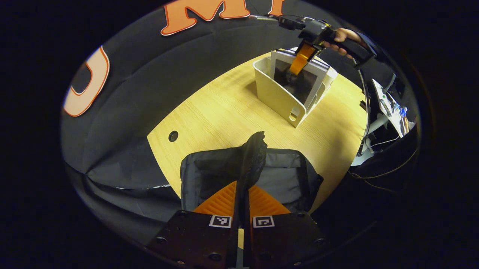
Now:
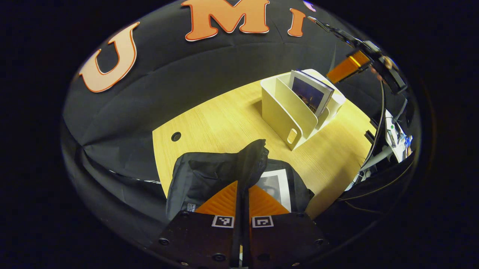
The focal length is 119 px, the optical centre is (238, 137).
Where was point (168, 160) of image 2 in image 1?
[172, 163]
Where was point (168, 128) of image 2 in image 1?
[163, 129]
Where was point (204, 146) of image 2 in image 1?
[206, 139]
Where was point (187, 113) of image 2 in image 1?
[178, 108]
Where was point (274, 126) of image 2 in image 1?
[273, 106]
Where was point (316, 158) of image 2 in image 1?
[320, 132]
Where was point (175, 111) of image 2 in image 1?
[165, 110]
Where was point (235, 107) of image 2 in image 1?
[228, 93]
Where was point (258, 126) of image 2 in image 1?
[257, 108]
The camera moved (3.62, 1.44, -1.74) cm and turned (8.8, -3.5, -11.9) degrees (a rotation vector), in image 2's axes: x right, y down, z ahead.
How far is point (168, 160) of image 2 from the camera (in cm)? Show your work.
Same point in image 1: (172, 163)
Lens distortion: too large to triangulate
Depth by eye ≈ 45.0 cm
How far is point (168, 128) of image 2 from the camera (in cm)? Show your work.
Same point in image 1: (163, 129)
Lens distortion: too large to triangulate
Depth by eye ≈ 55.1 cm
